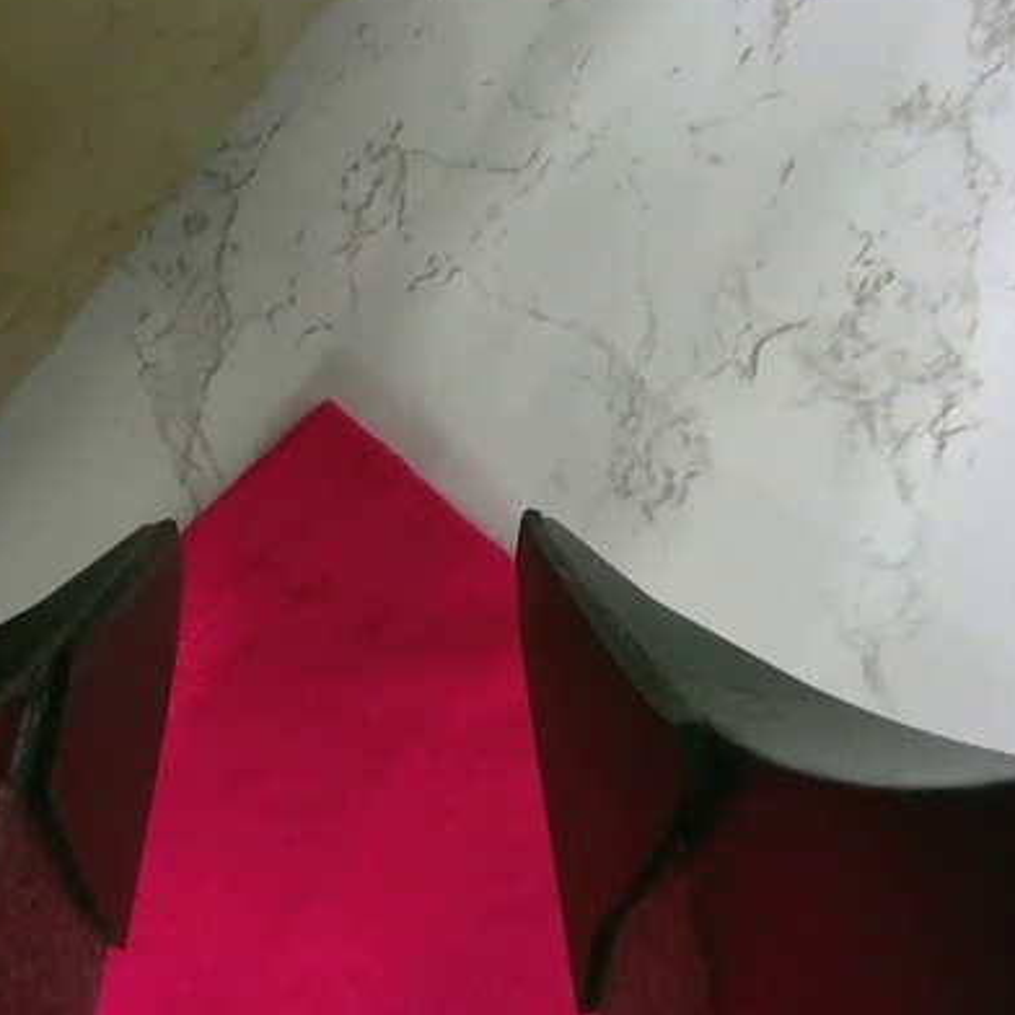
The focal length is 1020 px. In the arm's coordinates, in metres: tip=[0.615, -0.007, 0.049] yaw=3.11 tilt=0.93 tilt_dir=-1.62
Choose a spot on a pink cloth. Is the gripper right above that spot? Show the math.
Pink cloth: pixel (350, 876)
Where the gripper would land: (344, 537)
Offset right in the picture ~ 0.001 m
Offset up in the picture ~ -0.059 m
Picture right, in the arm's axes = (cos(yaw), sin(yaw)) = (cos(3.11), sin(3.11)) = (-1.000, 0.032)
Picture up, in the arm's axes = (-sin(yaw), cos(yaw)) = (-0.032, -1.000)
Move = offset right * picture right + offset up * picture up = 0.001 * (-1.000, 0.032) + (-0.059) * (-0.032, -1.000) = (0.001, 0.059) m
Target = tip + move = (0.615, -0.007) + (0.001, 0.059) = (0.616, 0.052) m
Length of the move = sqrt(0.001**2 + 0.059**2) = 0.059 m
Lined up (within 0.02 m)? 0.059 >= 0.02, so no
